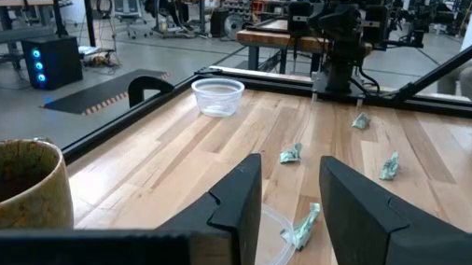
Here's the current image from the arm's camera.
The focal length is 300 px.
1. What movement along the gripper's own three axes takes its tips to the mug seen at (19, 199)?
166 mm to the left, then 56 mm down, then 62 mm forward.
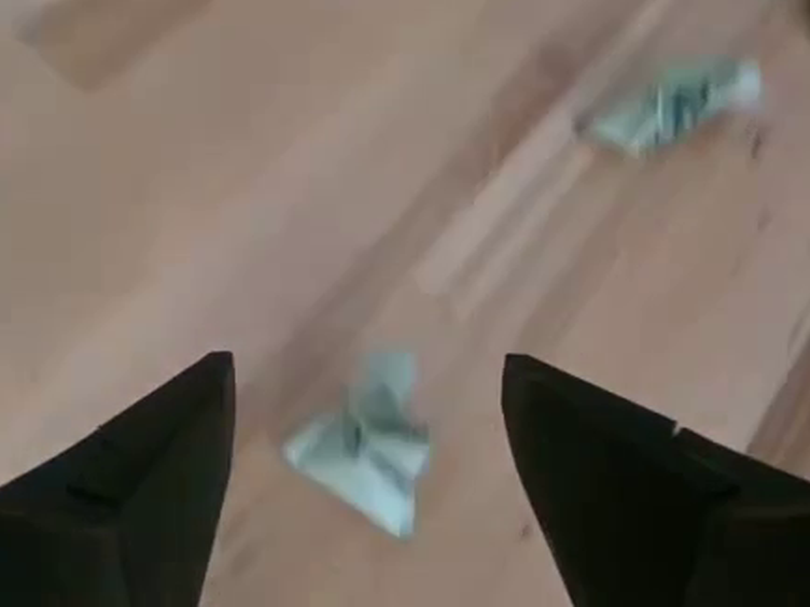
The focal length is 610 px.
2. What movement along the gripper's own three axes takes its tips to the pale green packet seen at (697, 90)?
99 mm to the right, then 44 mm up, then 87 mm forward.
